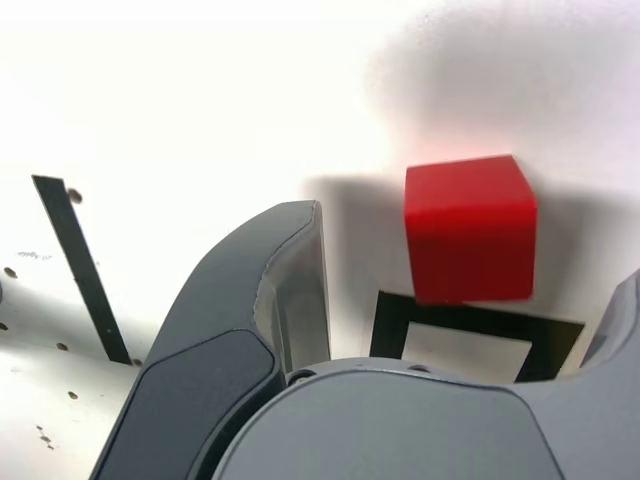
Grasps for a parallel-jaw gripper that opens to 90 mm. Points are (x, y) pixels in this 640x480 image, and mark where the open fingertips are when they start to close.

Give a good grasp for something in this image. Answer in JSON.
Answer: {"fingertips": [[382, 225], [552, 209]]}

